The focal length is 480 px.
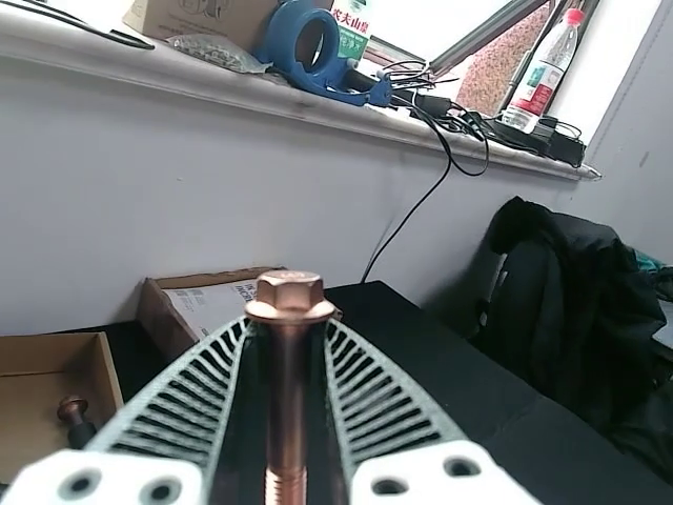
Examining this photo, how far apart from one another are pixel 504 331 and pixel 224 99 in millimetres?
805

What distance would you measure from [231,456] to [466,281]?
1090 millimetres

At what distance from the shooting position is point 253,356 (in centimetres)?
11.8

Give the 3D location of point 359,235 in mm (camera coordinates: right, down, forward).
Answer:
(48, -19, 749)

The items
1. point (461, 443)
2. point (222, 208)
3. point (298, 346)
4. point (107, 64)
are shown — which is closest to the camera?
point (461, 443)

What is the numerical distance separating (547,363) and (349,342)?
0.982 metres

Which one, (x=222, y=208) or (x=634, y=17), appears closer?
(x=222, y=208)

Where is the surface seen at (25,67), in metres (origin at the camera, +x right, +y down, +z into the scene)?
(-0.215, -0.127, 0.339)

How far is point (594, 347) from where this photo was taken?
0.997 meters

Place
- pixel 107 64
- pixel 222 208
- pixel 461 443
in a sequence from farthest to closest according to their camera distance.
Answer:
pixel 222 208, pixel 107 64, pixel 461 443

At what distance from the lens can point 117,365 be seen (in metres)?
0.446

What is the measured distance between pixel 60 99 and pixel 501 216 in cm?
92.9

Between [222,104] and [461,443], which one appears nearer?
[461,443]

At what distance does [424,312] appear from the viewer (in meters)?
0.843

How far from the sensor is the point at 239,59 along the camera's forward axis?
1.419 ft

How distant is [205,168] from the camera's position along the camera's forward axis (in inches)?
19.40

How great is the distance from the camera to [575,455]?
609 mm

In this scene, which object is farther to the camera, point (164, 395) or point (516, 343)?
point (516, 343)

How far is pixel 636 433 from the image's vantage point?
0.879 metres

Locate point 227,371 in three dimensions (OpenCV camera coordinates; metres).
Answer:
(-0.022, 0.027, 0.104)

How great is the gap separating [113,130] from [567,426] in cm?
67.7

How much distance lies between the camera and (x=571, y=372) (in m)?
0.965

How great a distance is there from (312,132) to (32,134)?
0.301 metres
